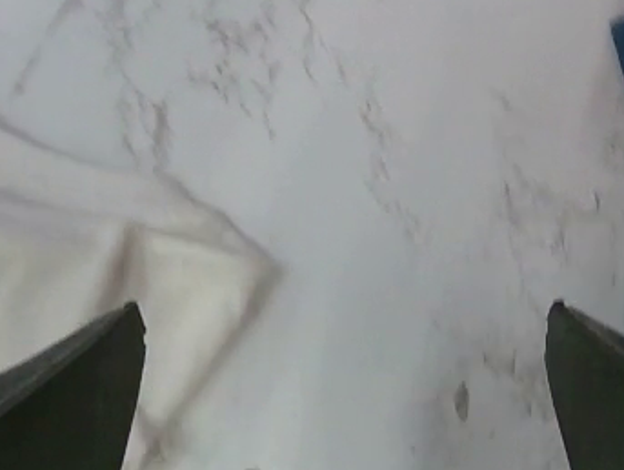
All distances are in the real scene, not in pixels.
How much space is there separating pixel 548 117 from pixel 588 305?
8.3 centimetres

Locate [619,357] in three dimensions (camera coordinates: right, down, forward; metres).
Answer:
(0.049, 0.020, 0.110)

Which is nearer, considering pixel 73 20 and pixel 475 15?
pixel 475 15

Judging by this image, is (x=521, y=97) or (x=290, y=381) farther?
(x=521, y=97)

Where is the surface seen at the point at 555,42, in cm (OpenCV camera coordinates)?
(10.9, -8.6, 31.1)

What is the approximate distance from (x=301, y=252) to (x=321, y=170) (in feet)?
0.12

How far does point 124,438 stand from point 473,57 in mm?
237

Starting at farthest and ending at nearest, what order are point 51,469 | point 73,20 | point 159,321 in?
point 73,20
point 159,321
point 51,469

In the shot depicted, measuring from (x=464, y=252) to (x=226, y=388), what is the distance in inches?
4.23

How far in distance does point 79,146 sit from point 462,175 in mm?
172

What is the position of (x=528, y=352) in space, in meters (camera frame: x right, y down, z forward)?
(0.082, 0.044, 0.264)

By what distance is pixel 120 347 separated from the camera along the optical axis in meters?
0.14

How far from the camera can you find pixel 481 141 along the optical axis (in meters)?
0.30

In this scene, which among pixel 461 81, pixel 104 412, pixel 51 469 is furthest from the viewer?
pixel 461 81

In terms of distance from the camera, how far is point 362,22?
330mm

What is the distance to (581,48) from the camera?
30.8 cm

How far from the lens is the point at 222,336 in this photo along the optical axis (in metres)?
0.28

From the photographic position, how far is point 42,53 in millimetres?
350

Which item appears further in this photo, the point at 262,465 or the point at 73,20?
the point at 73,20

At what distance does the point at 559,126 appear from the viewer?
0.970 ft

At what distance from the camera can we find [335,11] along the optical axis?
0.33m

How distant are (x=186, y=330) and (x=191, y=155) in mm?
79

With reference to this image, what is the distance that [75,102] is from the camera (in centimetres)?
33.6
